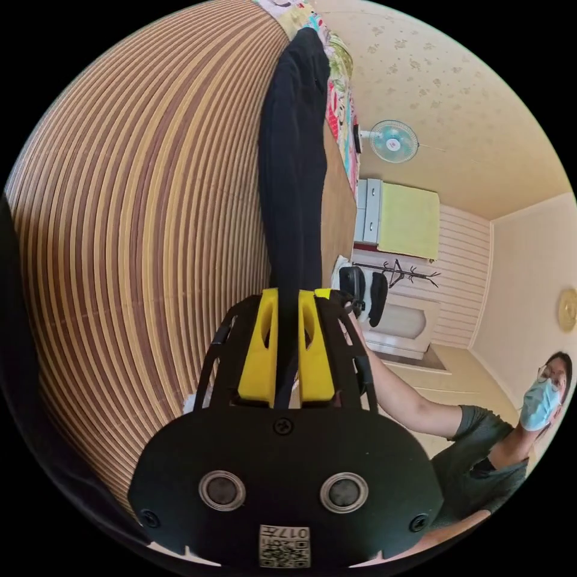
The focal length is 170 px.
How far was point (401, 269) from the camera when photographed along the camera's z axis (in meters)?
2.06

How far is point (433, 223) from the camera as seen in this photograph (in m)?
1.65

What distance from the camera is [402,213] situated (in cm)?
174.9

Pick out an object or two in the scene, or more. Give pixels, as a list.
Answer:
- patterned sheet [339,90]
- black pants [294,156]
- wall fan [392,141]
- coat rack [399,276]
- striped bamboo mat [150,198]
